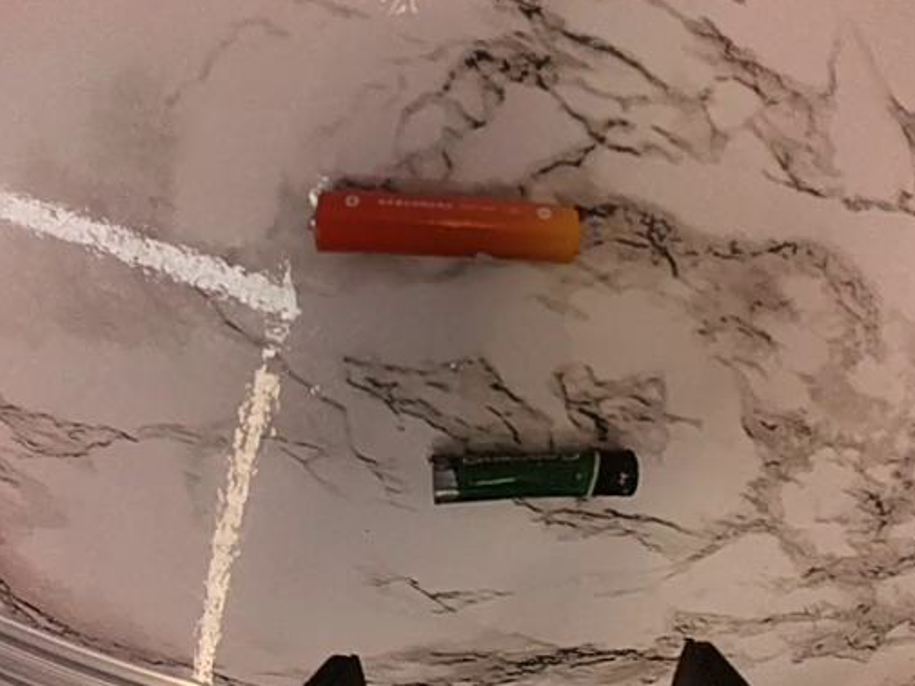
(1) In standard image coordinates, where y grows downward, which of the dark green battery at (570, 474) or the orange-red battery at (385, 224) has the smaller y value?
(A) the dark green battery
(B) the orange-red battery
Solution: (B) the orange-red battery
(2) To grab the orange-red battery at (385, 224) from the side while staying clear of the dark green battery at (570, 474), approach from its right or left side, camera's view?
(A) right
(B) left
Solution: (B) left
